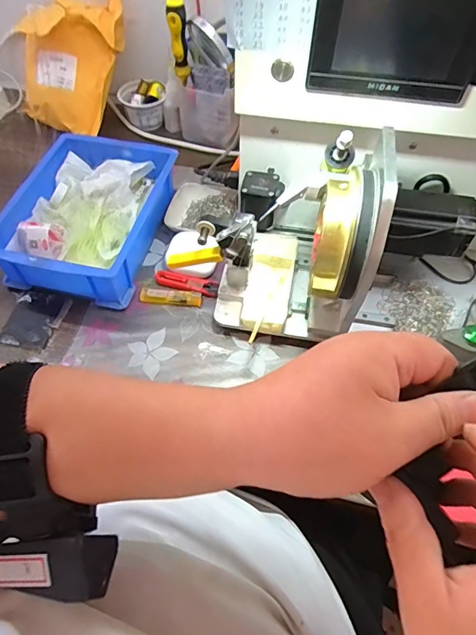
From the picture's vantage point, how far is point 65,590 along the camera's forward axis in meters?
0.200

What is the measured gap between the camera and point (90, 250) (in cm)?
57.1

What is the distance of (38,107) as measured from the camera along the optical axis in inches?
29.76

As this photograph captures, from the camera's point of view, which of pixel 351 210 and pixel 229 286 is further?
pixel 229 286

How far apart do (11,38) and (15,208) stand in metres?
0.413

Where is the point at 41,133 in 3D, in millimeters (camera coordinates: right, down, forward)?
(-279, -258, 606)

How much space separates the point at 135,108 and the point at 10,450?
677 mm

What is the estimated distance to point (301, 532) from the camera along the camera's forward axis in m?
0.422

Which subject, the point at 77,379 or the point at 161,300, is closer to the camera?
the point at 77,379

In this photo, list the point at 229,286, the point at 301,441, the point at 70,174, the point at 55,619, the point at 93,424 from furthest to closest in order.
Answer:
1. the point at 70,174
2. the point at 229,286
3. the point at 55,619
4. the point at 93,424
5. the point at 301,441

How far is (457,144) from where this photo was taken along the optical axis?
467 millimetres

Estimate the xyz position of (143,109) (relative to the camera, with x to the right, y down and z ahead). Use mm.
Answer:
(-162, -352, 732)

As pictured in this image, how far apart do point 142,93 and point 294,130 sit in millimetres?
401

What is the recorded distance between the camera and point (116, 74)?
0.715 m

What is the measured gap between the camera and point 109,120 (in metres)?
0.774

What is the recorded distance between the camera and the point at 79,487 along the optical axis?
0.666 feet

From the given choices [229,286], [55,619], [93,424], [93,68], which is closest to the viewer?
[93,424]

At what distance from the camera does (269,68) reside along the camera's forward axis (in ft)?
1.302

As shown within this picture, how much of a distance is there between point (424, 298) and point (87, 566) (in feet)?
1.511

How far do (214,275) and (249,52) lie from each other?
0.259m

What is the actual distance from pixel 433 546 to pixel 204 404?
0.114m

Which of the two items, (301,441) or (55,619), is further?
(55,619)

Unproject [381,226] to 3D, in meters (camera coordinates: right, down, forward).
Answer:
(0.117, -0.074, 0.355)
